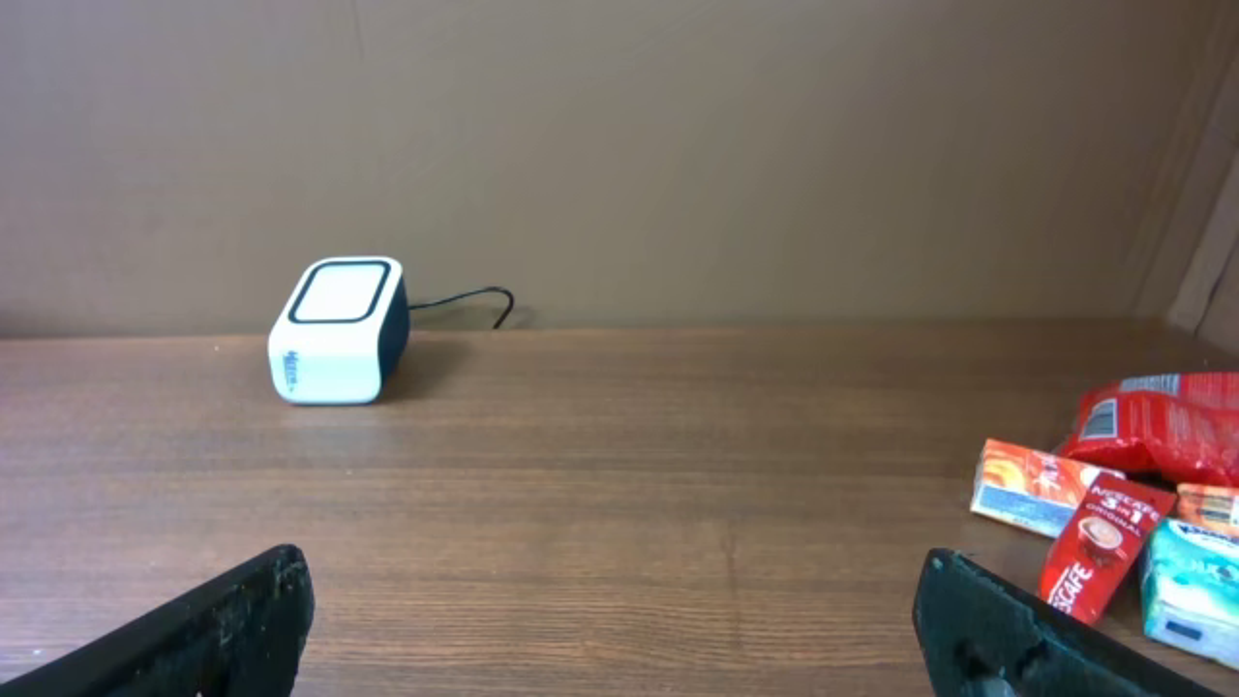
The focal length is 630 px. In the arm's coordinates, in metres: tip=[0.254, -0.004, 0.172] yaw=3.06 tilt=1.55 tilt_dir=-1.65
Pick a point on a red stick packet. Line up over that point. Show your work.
Red stick packet: at (1096, 543)
Spot straight below the gripper: below the picture
Gap right in the picture: about 0.242 m
Gap up in the picture: about 0.173 m
Picture right, in the arm's axes = (cos(yaw), sin(yaw)) = (cos(3.06), sin(3.06)) = (-0.997, 0.082)
Picture up, in the arm's axes = (-sin(yaw), cos(yaw)) = (-0.082, -0.997)
Move = gap right * picture right + gap up * picture up = 0.242 * (-0.997, 0.082) + 0.173 * (-0.082, -0.997) = (-0.255, -0.153) m
Target = tip + move = (0.254, -0.004) + (-0.255, -0.153) = (-0.001, -0.157) m
Length of the move = sqrt((-0.255)^2 + (-0.153)^2) = 0.297 m
Lined up before the move (within 0.02 m)? 0.297 >= 0.02, so no
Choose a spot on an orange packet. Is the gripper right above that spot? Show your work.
Orange packet: at (1038, 483)
Spot straight below the gripper: below the picture
Gap right in the picture: about 0.242 m
Gap up in the picture: about 0.221 m
Picture right, in the arm's axes = (cos(yaw), sin(yaw)) = (cos(3.06), sin(3.06)) = (-0.997, 0.082)
Picture up, in the arm's axes = (-sin(yaw), cos(yaw)) = (-0.082, -0.997)
Move = gap right * picture right + gap up * picture up = 0.242 * (-0.997, 0.082) + 0.221 * (-0.082, -0.997) = (-0.259, -0.200) m
Target = tip + move = (0.254, -0.004) + (-0.259, -0.200) = (-0.005, -0.204) m
Length of the move = sqrt((-0.259)^2 + (-0.200)^2) = 0.327 m
Lined up (within 0.02 m)? 0.327 >= 0.02, so no
